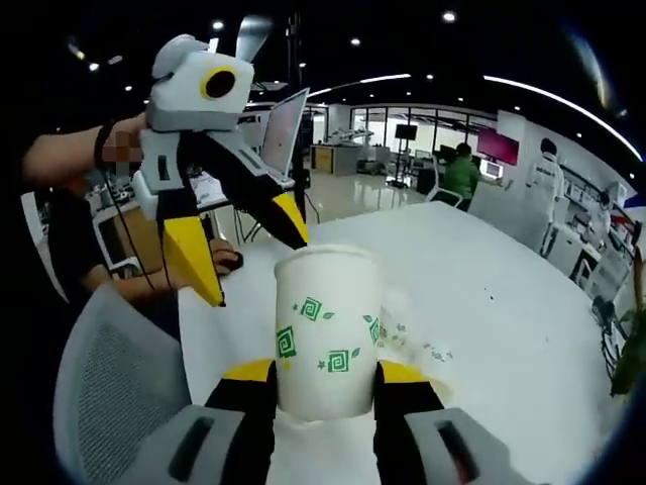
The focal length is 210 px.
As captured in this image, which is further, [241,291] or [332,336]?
[241,291]

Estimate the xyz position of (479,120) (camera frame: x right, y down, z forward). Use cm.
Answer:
(326.3, -287.2, 280.3)

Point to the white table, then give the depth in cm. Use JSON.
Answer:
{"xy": [485, 303], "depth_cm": 36.7}

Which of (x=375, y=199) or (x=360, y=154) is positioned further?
(x=360, y=154)

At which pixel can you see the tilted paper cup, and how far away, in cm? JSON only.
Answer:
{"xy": [328, 328], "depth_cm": 8.8}

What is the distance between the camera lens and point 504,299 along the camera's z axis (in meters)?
0.372

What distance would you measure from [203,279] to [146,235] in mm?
1781

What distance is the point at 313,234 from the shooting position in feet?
1.964

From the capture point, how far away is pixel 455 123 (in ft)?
10.702

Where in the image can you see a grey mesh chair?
(116, 374)

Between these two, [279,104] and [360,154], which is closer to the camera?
[279,104]

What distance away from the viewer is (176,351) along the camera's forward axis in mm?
259

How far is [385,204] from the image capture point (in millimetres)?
2964

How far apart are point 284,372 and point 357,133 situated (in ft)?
17.205

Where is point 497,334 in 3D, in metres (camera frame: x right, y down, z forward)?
(0.340, 0.151, 0.292)

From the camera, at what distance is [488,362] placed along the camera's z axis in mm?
247

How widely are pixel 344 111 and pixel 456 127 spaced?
3.109m

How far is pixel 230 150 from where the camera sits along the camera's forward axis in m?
0.140

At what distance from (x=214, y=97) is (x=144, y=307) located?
440 mm

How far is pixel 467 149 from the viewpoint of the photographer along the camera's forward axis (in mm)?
1594
